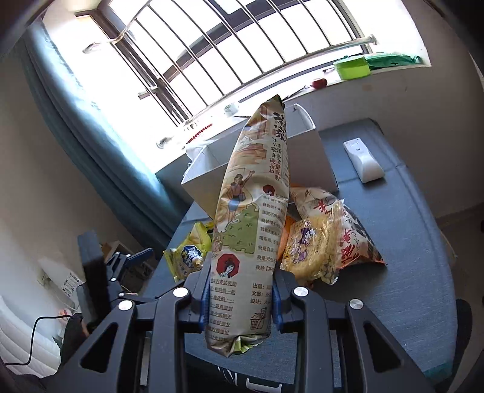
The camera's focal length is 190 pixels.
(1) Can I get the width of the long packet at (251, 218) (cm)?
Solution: 3.6
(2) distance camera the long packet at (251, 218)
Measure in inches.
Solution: 3.6
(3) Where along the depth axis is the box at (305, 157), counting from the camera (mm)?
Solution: 259
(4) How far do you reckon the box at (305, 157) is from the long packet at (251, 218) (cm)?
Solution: 21.0
